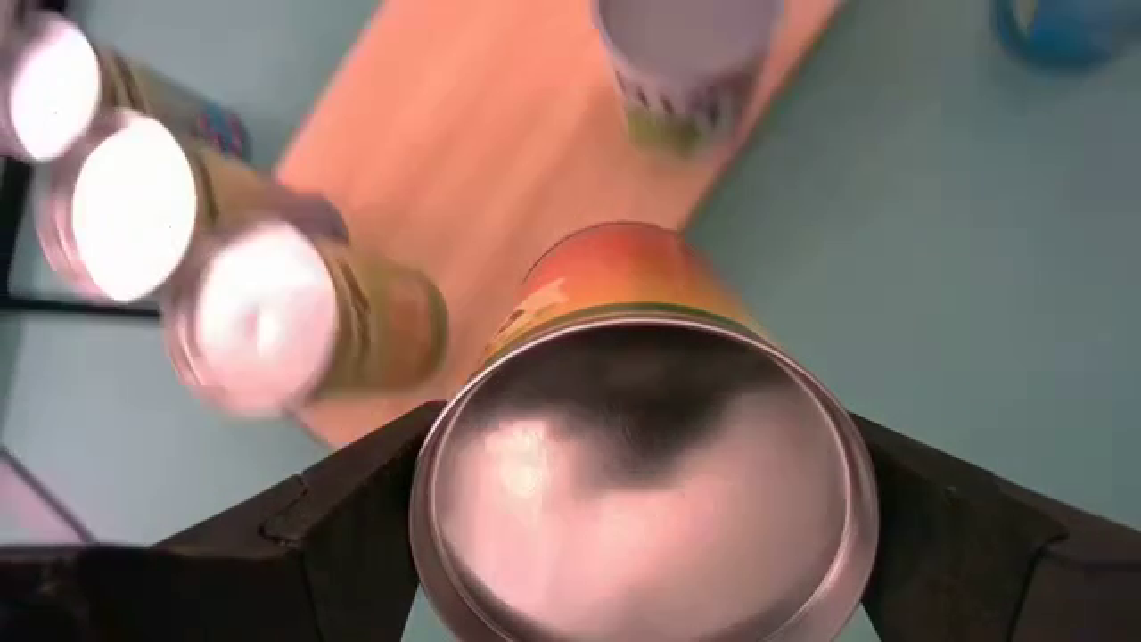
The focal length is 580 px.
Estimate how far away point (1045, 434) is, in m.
0.278
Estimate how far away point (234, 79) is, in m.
0.365
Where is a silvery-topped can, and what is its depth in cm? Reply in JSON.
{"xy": [687, 47], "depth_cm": 19.3}
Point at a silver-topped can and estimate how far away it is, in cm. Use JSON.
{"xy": [148, 189], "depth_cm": 20.9}
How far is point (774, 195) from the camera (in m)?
0.305
